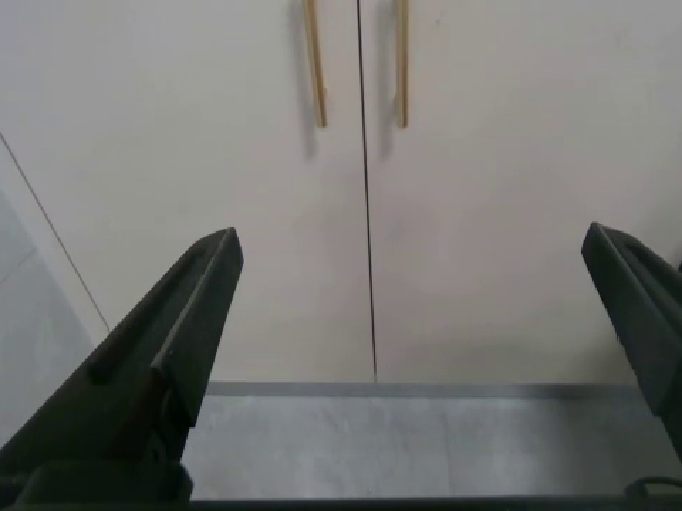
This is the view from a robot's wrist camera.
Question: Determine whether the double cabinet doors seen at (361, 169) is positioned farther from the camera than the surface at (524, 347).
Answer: No

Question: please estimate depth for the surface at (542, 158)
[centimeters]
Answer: The surface at (542, 158) sits about 47.0cm away.

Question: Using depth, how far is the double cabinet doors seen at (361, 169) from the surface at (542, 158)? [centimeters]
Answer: Close to 19.1cm.

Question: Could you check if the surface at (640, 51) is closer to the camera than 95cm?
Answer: Yes

